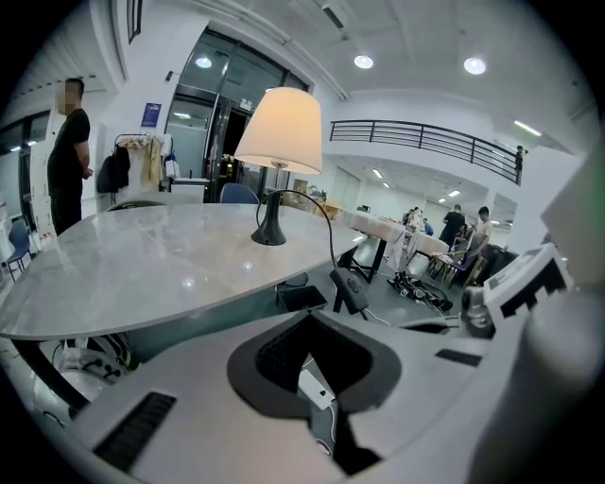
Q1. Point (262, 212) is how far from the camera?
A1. 0.69 metres

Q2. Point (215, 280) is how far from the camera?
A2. 0.20 metres

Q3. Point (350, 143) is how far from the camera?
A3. 4.05 metres

